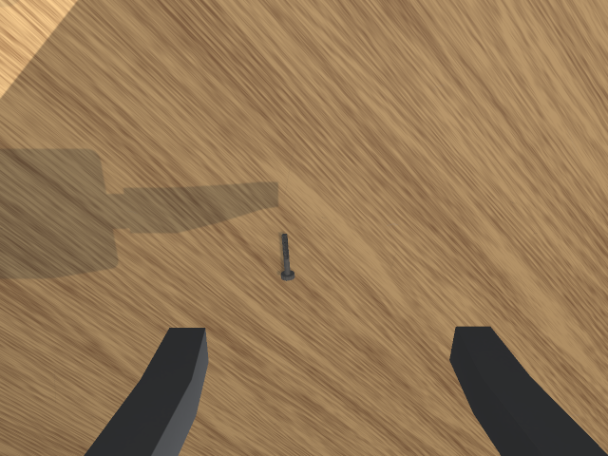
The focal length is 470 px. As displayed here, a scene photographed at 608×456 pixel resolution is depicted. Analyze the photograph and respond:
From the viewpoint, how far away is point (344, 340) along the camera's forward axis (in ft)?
0.88

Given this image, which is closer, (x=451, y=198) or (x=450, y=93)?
(x=450, y=93)

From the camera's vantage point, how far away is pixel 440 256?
24.7 cm

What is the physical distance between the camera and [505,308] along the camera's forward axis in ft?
0.86

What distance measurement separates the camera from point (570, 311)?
26.6 cm

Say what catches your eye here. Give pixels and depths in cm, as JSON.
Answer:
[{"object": "bolt", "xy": [287, 273], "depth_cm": 24.1}]

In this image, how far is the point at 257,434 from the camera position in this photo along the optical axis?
297 mm

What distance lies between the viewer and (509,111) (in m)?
0.21

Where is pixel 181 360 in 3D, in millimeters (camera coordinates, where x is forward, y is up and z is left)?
(104, -29, 27)

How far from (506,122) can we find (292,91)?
100 millimetres

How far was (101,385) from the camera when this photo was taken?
0.27 metres

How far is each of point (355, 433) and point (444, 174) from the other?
0.582 feet

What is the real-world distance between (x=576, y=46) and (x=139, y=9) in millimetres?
186

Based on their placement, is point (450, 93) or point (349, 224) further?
point (349, 224)

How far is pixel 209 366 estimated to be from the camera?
10.69 inches

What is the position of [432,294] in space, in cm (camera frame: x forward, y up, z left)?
(25.7, -3.7, -7.0)

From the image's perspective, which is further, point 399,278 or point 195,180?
point 399,278
